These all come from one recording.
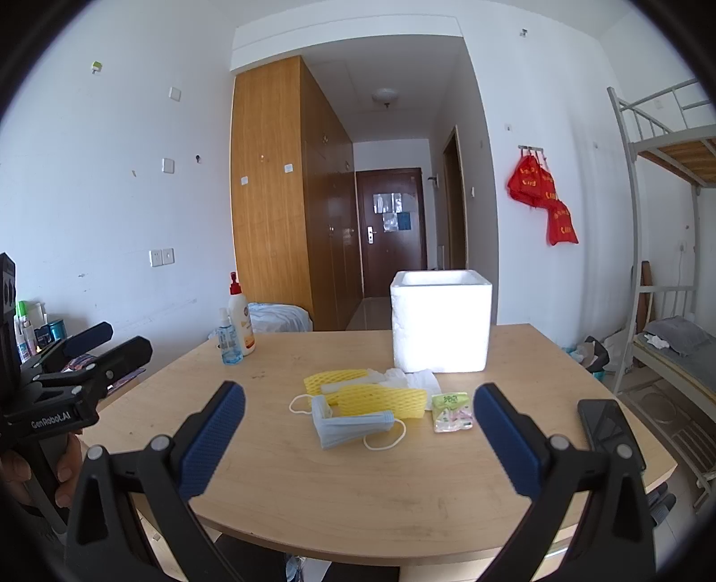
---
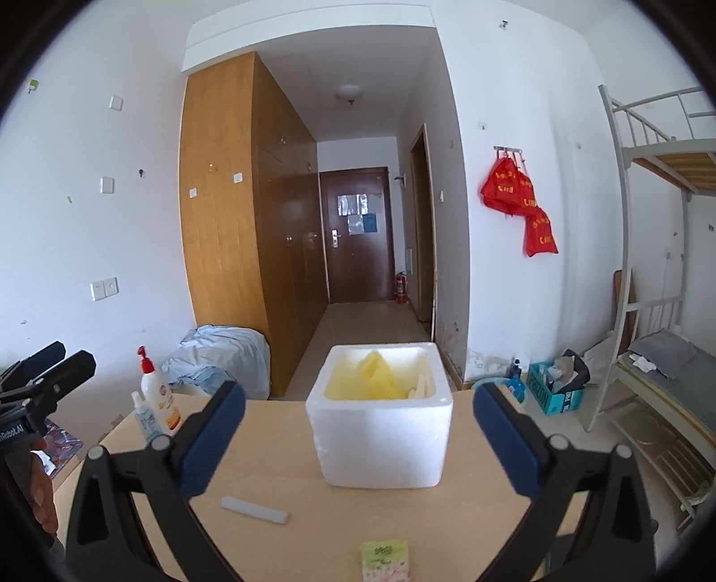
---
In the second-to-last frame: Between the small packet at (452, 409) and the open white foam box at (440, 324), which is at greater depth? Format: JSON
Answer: {"answer": "open white foam box"}
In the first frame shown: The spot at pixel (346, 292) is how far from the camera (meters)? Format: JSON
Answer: {"answer_m": 3.07}
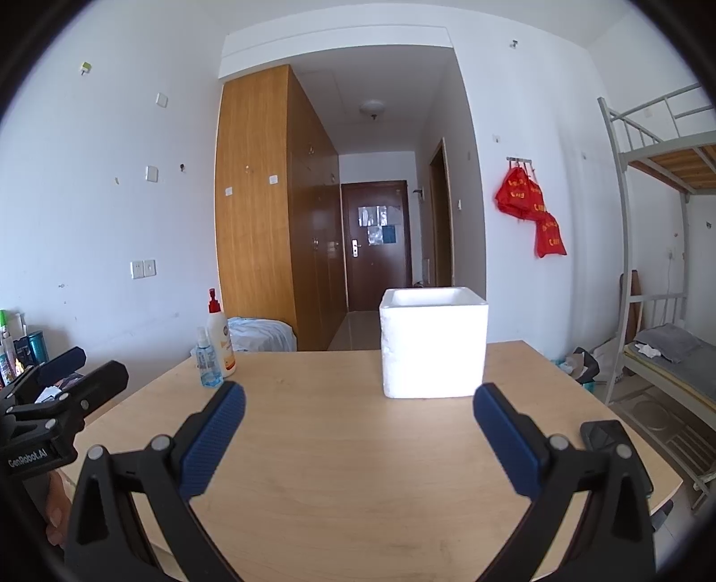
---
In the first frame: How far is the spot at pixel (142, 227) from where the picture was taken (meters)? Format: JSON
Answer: {"answer_m": 1.01}
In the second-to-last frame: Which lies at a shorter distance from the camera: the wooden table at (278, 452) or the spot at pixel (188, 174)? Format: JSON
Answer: {"answer": "wooden table at (278, 452)"}
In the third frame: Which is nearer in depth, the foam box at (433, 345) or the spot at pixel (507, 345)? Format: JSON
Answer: {"answer": "foam box at (433, 345)"}
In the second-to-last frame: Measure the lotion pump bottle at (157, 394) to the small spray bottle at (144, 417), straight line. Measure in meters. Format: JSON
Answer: {"answer_m": 0.06}
